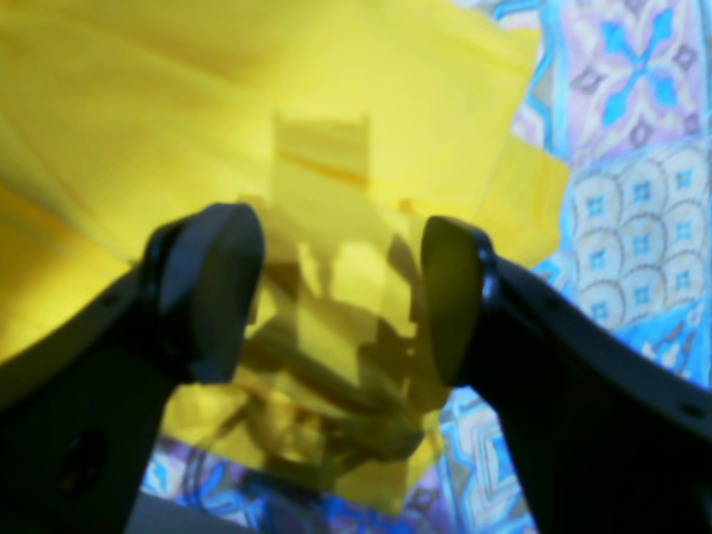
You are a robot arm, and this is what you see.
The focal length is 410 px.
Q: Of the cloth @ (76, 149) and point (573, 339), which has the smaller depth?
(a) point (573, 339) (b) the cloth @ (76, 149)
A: a
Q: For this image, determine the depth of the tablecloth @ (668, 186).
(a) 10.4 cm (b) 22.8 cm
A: b
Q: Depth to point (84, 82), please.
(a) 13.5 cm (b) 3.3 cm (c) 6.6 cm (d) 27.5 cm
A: a
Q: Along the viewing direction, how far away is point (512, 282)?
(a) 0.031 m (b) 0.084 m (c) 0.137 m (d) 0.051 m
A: b
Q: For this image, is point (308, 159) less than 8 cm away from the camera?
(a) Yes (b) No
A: b
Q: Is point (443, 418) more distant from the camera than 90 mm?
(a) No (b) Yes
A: b
